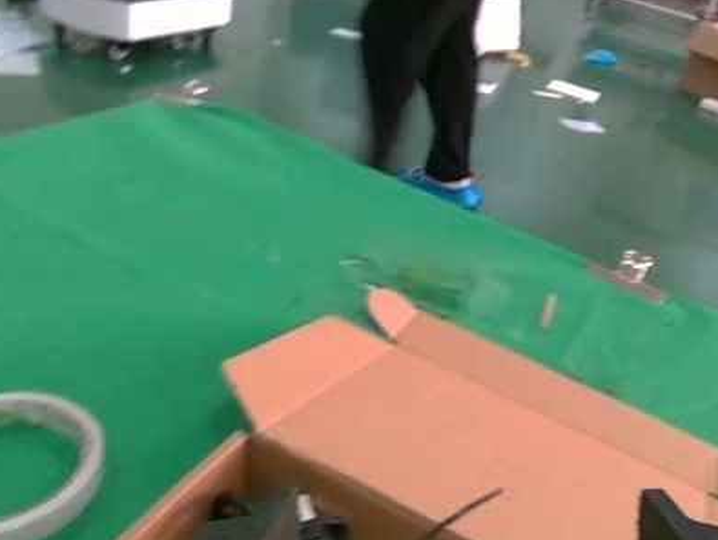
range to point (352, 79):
317 cm
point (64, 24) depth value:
276 cm
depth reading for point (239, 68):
304 cm
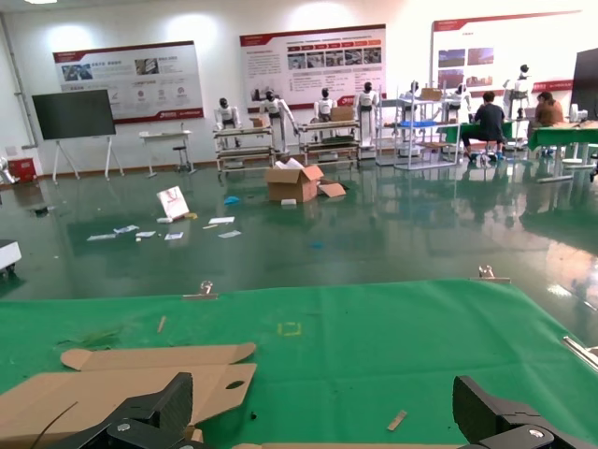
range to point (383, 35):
625 cm
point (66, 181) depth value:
650 cm
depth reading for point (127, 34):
597 cm
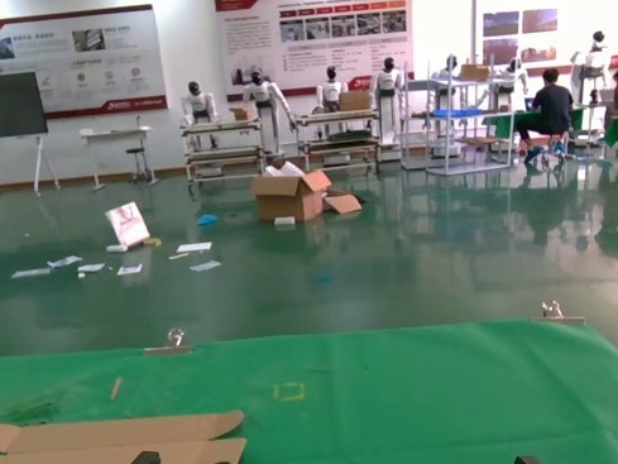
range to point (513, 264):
323 cm
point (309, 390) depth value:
62 cm
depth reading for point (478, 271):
314 cm
